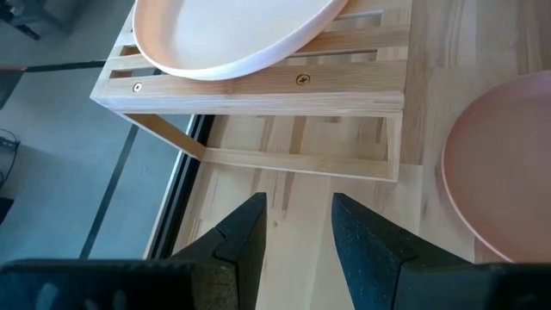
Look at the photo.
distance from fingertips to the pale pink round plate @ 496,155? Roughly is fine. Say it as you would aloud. ten inches
